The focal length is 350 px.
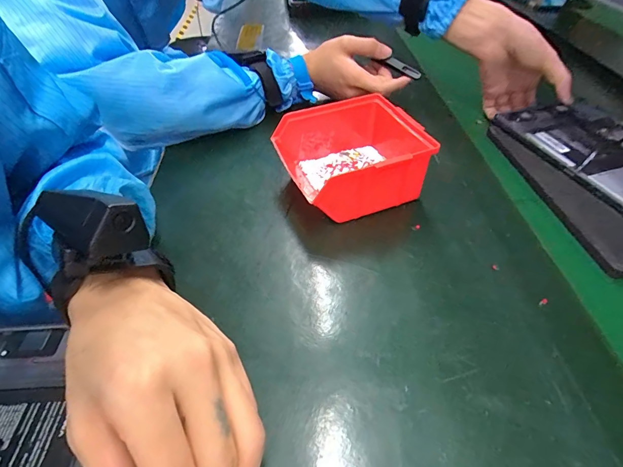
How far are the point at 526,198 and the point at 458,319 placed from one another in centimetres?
19.8

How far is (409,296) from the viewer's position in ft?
0.951

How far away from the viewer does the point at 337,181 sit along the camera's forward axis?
30.2 cm

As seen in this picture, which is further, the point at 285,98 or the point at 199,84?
the point at 285,98

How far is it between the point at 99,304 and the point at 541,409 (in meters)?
0.283

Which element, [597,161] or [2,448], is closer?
[2,448]

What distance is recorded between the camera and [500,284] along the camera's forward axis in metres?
0.297

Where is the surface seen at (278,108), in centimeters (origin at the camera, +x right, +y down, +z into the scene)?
(-4.7, -17.6, 49.3)

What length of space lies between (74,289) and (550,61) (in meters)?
0.546

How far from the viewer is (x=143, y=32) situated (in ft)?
1.775

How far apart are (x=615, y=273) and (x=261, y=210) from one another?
13.01 inches

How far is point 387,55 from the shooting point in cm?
44.4

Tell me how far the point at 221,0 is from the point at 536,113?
1722 millimetres

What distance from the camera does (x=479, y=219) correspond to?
349 millimetres

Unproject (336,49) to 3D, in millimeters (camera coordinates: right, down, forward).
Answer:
(32, -241, 457)

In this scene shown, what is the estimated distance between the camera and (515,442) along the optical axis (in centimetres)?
21.8

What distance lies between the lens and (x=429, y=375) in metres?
0.247

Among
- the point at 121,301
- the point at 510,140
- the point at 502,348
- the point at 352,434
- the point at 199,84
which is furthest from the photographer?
the point at 510,140

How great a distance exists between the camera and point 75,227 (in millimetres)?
188

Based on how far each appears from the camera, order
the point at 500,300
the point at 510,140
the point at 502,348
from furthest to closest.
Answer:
1. the point at 510,140
2. the point at 500,300
3. the point at 502,348

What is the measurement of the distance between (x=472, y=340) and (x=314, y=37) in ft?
2.260

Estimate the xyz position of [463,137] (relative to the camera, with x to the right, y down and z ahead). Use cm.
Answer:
(19.8, -12.5, 45.3)
